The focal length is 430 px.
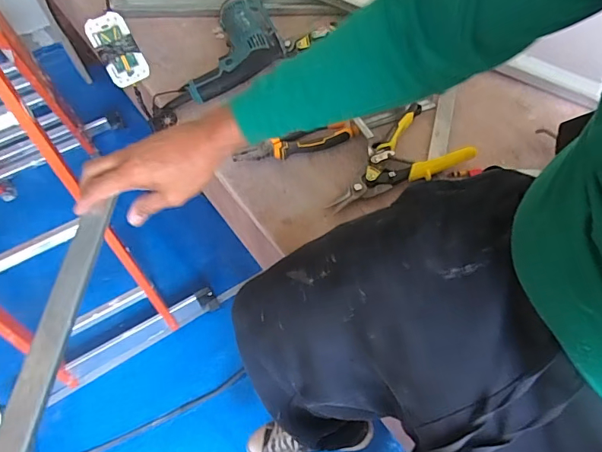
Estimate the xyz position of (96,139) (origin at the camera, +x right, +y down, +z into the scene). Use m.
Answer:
(-0.734, -0.310, 1.552)

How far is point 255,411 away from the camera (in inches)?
44.35

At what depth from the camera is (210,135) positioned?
0.466 metres

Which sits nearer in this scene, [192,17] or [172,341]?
[192,17]

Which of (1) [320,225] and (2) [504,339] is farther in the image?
(1) [320,225]

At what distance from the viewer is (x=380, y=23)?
381 millimetres

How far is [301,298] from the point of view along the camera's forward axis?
0.492 m

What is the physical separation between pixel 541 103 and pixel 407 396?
1.828 feet

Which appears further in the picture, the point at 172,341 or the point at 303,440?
the point at 172,341

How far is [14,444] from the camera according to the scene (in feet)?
1.382

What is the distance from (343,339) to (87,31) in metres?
0.649

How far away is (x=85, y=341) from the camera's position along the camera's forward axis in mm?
1166

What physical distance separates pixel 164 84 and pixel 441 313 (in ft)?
1.947

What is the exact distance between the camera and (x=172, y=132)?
1.560 feet

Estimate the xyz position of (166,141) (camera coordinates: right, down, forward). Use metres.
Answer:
(-0.147, -0.092, 0.469)

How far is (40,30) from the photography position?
68.63 inches

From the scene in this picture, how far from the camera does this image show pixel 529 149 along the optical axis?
675 millimetres

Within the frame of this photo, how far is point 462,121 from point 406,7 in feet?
1.329

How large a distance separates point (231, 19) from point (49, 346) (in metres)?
0.576

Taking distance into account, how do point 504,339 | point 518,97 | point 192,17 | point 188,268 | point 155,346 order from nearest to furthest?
1. point 504,339
2. point 518,97
3. point 192,17
4. point 155,346
5. point 188,268

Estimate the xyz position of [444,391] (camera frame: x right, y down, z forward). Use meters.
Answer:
(0.144, 0.166, 0.433)

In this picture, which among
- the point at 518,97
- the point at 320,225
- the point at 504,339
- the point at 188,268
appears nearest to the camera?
the point at 504,339

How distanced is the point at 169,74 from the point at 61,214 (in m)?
0.817
